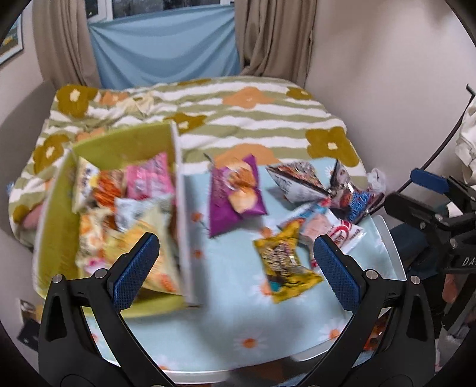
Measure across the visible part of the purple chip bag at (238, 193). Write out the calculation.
Real size ≈ 8.5 cm
Endpoints: (209, 200), (259, 189)
Size in pixels = √((259 - 209)² + (200 - 189)²) = 51 px
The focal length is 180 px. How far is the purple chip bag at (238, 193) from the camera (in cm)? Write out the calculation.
Distance = focal length · real size / size in pixels = 180 · 8.5 / 51 = 30.0 cm
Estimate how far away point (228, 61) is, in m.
1.287
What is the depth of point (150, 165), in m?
0.308
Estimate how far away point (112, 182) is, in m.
0.302
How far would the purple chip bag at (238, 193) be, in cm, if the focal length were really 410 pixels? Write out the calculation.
Distance = focal length · real size / size in pixels = 410 · 8.5 / 51 = 68.3 cm
